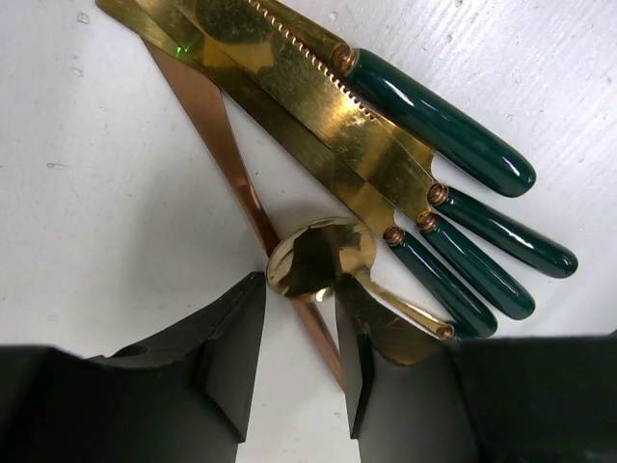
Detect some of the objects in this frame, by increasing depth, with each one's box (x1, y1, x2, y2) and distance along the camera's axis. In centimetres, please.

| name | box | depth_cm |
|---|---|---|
| green handled gold knife | [200, 0, 536, 197] | 10.8 |
| gold spoon | [266, 217, 455, 340] | 13.6 |

